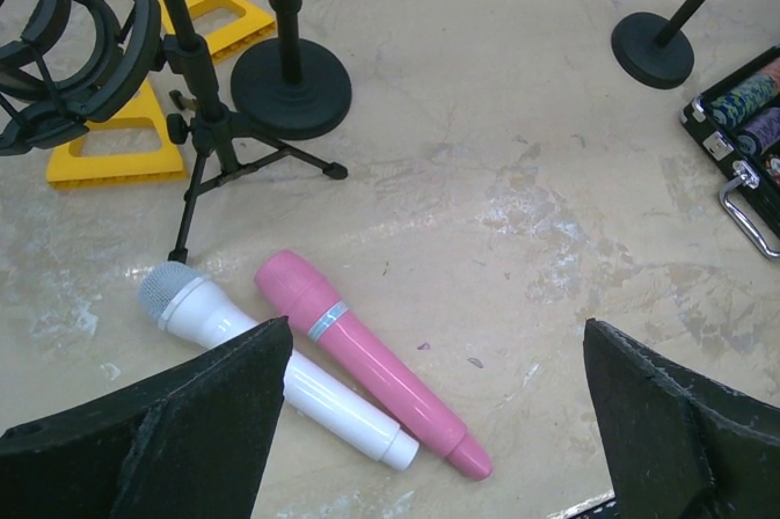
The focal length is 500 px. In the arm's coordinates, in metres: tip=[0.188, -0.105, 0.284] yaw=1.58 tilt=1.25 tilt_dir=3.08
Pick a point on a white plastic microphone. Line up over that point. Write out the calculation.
White plastic microphone: at (184, 301)
Where the gripper would land: (372, 403)
Gap right in the image ~ -0.137 m
Gap up in the image ~ 0.061 m
Image right, in the arm's axes = (cos(yaw), sin(yaw)) = (cos(1.58), sin(1.58)) = (-0.009, 1.000)
Image up, in the arm's axes = (-sin(yaw), cos(yaw)) = (-1.000, -0.009)
Move = gap right * image right + gap up * image up = -0.137 * (-0.009, 1.000) + 0.061 * (-1.000, -0.009) = (-0.060, -0.138) m
New position = tip + move = (0.188, -0.105) + (-0.060, -0.138) = (0.128, -0.243) m
Distance to move = sqrt((-0.060)**2 + (-0.138)**2) = 0.150 m
Lined up before the move (within 0.02 m)? 0.150 >= 0.02, so no
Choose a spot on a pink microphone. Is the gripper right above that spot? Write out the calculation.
Pink microphone: at (298, 290)
Where the gripper would land: (372, 403)
Gap right in the image ~ -0.063 m
Gap up in the image ~ 0.078 m
Image right, in the arm's axes = (cos(yaw), sin(yaw)) = (cos(1.58), sin(1.58)) = (-0.009, 1.000)
Image up, in the arm's axes = (-sin(yaw), cos(yaw)) = (-1.000, -0.009)
Move = gap right * image right + gap up * image up = -0.063 * (-0.009, 1.000) + 0.078 * (-1.000, -0.009) = (-0.077, -0.064) m
New position = tip + move = (0.188, -0.105) + (-0.077, -0.064) = (0.111, -0.169) m
Distance to move = sqrt((-0.077)**2 + (-0.064)**2) = 0.100 m
Lined up (within 0.02 m)? 0.100 >= 0.02, so no
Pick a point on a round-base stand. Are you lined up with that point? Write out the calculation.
Round-base stand: at (298, 110)
Where the gripper would land: (372, 403)
Gap right in the image ~ -0.087 m
Gap up in the image ~ 0.255 m
Image right, in the arm's axes = (cos(yaw), sin(yaw)) = (cos(1.58), sin(1.58)) = (-0.009, 1.000)
Image up, in the arm's axes = (-sin(yaw), cos(yaw)) = (-1.000, -0.009)
Move = gap right * image right + gap up * image up = -0.087 * (-0.009, 1.000) + 0.255 * (-1.000, -0.009) = (-0.254, -0.089) m
New position = tip + move = (0.188, -0.105) + (-0.254, -0.089) = (-0.066, -0.194) m
Distance to move = sqrt((-0.254)**2 + (-0.089)**2) = 0.269 m
Lined up (within 0.02 m)? 0.269 >= 0.02, so no
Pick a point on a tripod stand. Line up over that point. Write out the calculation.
Tripod stand: at (219, 125)
Where the gripper would land: (372, 403)
Gap right in the image ~ -0.125 m
Gap up in the image ~ 0.175 m
Image right, in the arm's axes = (cos(yaw), sin(yaw)) = (cos(1.58), sin(1.58)) = (-0.009, 1.000)
Image up, in the arm's axes = (-sin(yaw), cos(yaw)) = (-1.000, -0.009)
Move = gap right * image right + gap up * image up = -0.125 * (-0.009, 1.000) + 0.175 * (-1.000, -0.009) = (-0.174, -0.127) m
New position = tip + move = (0.188, -0.105) + (-0.174, -0.127) = (0.014, -0.232) m
Distance to move = sqrt((-0.174)**2 + (-0.127)**2) = 0.215 m
Lined up before the move (within 0.02 m)? 0.215 >= 0.02, so no
